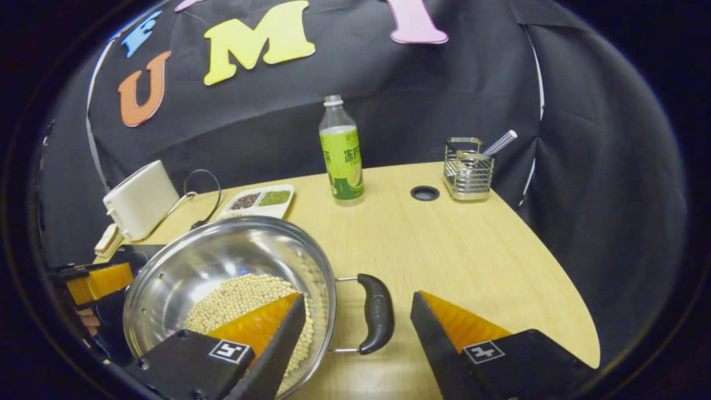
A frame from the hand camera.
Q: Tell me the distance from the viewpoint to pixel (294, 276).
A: 232mm.
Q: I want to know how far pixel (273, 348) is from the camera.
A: 74mm.
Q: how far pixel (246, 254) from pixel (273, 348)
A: 216mm.
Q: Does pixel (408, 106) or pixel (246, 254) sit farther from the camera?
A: Pixel (408, 106).
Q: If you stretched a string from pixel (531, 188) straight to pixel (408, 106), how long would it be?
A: 601mm.
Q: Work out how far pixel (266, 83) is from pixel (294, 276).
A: 601mm.
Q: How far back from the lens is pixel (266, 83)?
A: 522mm.
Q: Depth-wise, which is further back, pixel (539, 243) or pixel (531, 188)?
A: Pixel (531, 188).
